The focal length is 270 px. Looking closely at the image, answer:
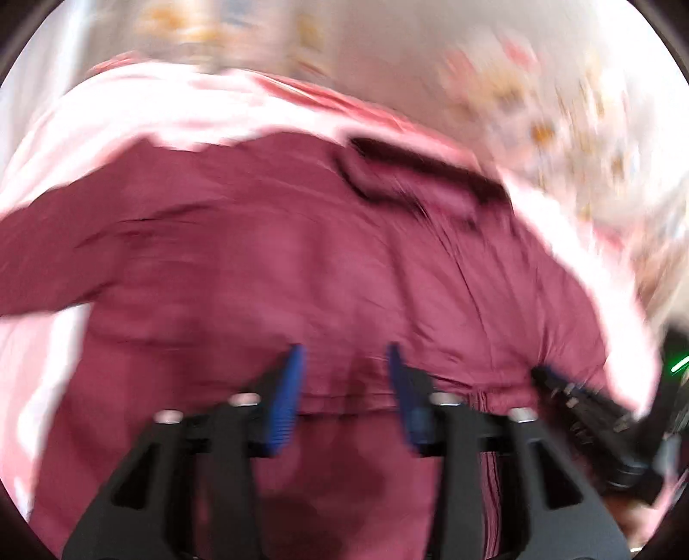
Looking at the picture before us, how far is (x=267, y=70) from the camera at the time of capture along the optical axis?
35.7cm

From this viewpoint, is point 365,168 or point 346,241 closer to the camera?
point 346,241

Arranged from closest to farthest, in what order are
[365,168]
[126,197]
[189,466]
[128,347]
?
[189,466] → [128,347] → [126,197] → [365,168]

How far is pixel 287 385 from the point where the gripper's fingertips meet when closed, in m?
0.049

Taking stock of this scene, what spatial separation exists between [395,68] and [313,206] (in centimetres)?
33.9

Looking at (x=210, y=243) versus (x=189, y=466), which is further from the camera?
(x=210, y=243)

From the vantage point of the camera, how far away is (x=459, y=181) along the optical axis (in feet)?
1.035

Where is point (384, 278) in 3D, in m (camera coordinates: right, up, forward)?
(0.027, 0.001, 0.175)

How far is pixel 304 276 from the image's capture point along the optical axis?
0.515 ft

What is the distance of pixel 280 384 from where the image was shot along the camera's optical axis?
0.085 m

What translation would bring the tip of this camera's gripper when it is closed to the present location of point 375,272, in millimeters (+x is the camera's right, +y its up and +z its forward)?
(21, 40, 46)

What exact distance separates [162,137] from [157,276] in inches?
8.56

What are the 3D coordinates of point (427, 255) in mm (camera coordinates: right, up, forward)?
(68, 19, 207)

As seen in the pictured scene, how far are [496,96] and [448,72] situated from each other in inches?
3.89

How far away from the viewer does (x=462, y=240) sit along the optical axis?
242mm

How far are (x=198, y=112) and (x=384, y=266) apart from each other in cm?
30.6

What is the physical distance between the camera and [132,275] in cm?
12.0

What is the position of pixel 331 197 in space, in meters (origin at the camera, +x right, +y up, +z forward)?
(-0.010, 0.069, 0.219)

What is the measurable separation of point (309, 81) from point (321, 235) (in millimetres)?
378

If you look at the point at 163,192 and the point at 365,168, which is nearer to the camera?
the point at 163,192

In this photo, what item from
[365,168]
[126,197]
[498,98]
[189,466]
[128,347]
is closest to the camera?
[189,466]

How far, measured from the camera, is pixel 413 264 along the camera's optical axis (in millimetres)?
195

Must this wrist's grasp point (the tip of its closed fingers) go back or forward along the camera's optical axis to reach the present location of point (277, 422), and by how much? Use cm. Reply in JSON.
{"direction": "back", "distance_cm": 6.0}

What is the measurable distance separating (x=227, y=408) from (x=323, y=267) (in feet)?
0.363

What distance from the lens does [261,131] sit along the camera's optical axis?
11.63 inches

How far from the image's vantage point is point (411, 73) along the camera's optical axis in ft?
1.097

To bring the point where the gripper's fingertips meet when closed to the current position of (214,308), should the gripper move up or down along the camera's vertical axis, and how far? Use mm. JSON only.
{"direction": "up", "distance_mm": 19}
